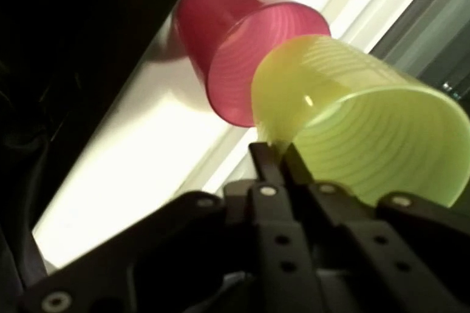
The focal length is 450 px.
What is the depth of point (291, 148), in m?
0.157
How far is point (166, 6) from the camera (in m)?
0.357
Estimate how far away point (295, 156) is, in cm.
15.4
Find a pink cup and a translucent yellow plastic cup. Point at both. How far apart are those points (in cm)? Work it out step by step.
Pink cup: at (235, 17), depth ≈ 21.9 cm
Translucent yellow plastic cup: at (381, 134), depth ≈ 18.8 cm
Gap in the image plane ≈ 8.1 cm
Depth gap = 21.9 - 18.8 = 3.1 cm
Distance = sqrt(gap in the image plane^2 + depth gap^2) = sqrt(8.1^2 + 3.1^2) = 8.7 cm
